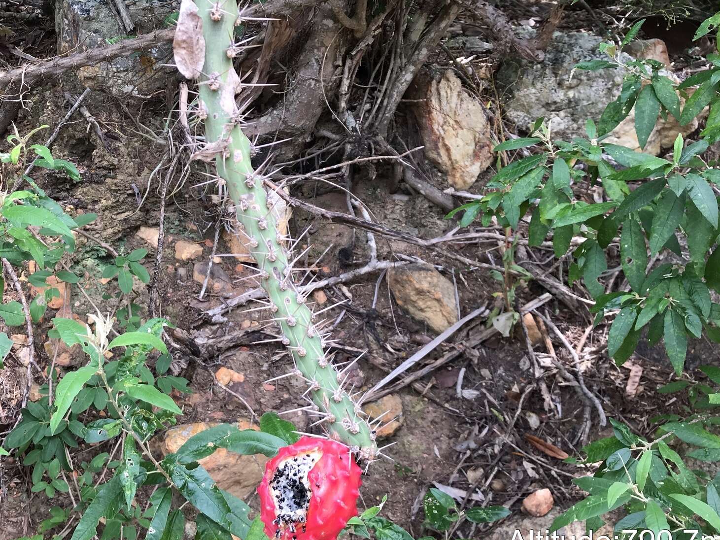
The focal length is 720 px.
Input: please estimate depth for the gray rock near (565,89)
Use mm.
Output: About 1458 mm.
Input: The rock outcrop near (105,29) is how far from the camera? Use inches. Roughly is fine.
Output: Maybe 56 in.
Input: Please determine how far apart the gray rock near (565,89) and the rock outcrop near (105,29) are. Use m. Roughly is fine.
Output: Best guess: 0.93 m.
